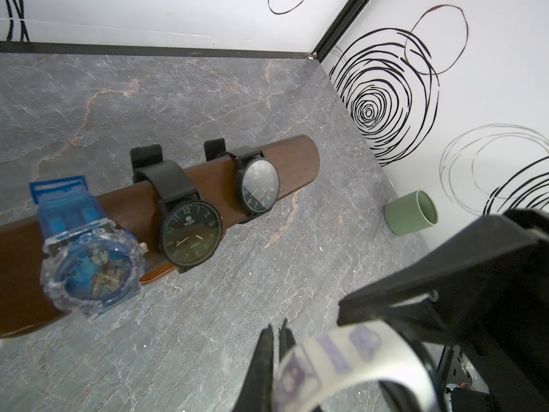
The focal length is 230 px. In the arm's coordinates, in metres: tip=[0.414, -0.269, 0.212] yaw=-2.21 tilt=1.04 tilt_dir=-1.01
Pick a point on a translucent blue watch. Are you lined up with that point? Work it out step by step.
Translucent blue watch: pixel (93, 266)
Going straight down, the gripper lands at: (275, 338)
Gap right in the picture ≈ -0.072 m
Gap up in the picture ≈ 0.027 m
Picture right, in the arm's axes = (cos(yaw), sin(yaw)) = (cos(-2.21), sin(-2.21)) = (-0.597, -0.803)
Picture up, in the arm's axes = (-sin(yaw), cos(yaw)) = (0.803, -0.597)
Move = gap right × picture right + gap up × picture up = -0.072 × (-0.597, -0.803) + 0.027 × (0.803, -0.597) = (0.065, 0.042) m
New position = tip + move = (0.414, -0.269) + (0.065, 0.042) = (0.479, -0.227) m
Distance to move = √(0.065² + 0.042²) = 0.077 m
Lined up (within 0.02 m)? 0.077 ≥ 0.02, so no
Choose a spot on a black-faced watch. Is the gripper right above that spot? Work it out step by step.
Black-faced watch: pixel (191, 228)
Going straight down, the gripper lands at: (275, 338)
Gap right in the picture ≈ -0.031 m
Gap up in the picture ≈ 0.055 m
Picture right, in the arm's axes = (cos(yaw), sin(yaw)) = (cos(-2.21), sin(-2.21)) = (-0.597, -0.803)
Picture up, in the arm's axes = (-sin(yaw), cos(yaw)) = (0.803, -0.597)
Move = gap right × picture right + gap up × picture up = -0.031 × (-0.597, -0.803) + 0.055 × (0.803, -0.597) = (0.063, -0.008) m
New position = tip + move = (0.414, -0.269) + (0.063, -0.008) = (0.477, -0.277) m
Distance to move = √(0.063² + (-0.008)²) = 0.064 m
Lined up (within 0.02 m)? 0.064 ≥ 0.02, so no
